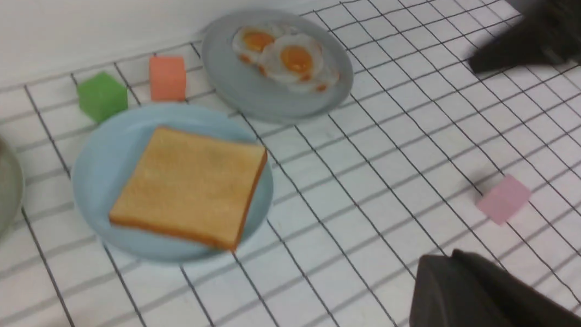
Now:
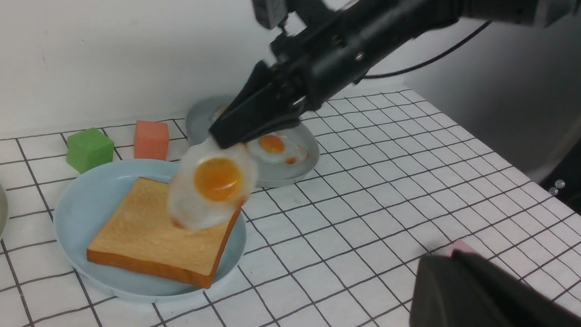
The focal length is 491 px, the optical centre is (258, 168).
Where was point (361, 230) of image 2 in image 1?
[399, 165]
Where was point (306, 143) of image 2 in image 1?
[338, 62]
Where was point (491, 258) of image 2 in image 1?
[540, 188]
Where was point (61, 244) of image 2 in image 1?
[81, 210]
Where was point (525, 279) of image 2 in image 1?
[577, 208]
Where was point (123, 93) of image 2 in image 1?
[133, 22]
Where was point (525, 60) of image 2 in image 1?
out of view
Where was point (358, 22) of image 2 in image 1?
moved
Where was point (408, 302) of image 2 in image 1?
[447, 245]
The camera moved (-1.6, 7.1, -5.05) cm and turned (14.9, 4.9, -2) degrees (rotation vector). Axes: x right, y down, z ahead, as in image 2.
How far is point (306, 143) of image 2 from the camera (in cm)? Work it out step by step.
Match in image 1: (338, 62)
Lens distortion: small
Without the rotation = (338, 62) rotated by (-14.9, -4.9, 2) degrees = (295, 194)
Shift in y = 194 - 143 = 51 px
Pixels from centre = 194 - 168 = 26 px
Depth = (focal length · move down - pixels from centre · move ahead) / shift = (491 · 7.1 - 26 · (-5.05)) / 51 = (3486.1 - (-131.3)) / 51 = 3617.4 / 51 = 70.9 cm
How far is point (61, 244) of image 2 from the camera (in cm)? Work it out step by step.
Match in image 1: (81, 210)
Lens distortion: small
Without the rotation = (81, 210) rotated by (-14.9, -4.9, 2) degrees = (16, 341)
Shift in y = 341 - 244 = 97 px
Pixels from centre = 341 - 168 = 173 px
Depth = (focal length · move down - pixels from centre · move ahead) / shift = (491 · 7.1 - 173 · (-5.05)) / 97 = (3486.1 - (-873.65)) / 97 = 4359.75 / 97 = 44.9 cm
